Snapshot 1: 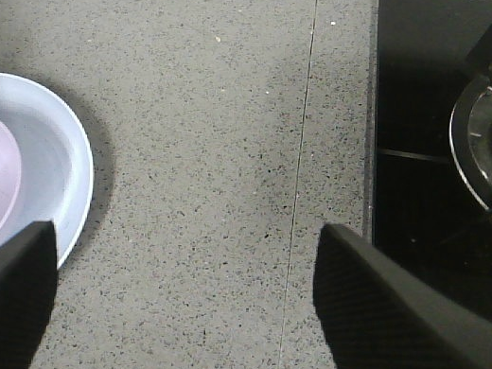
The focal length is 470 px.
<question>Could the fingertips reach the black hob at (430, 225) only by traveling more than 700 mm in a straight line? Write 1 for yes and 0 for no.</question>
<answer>0</answer>
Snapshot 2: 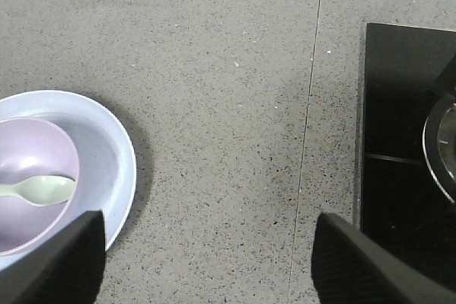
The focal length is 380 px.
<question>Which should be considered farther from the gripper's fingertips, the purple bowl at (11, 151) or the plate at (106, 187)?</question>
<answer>purple bowl</answer>
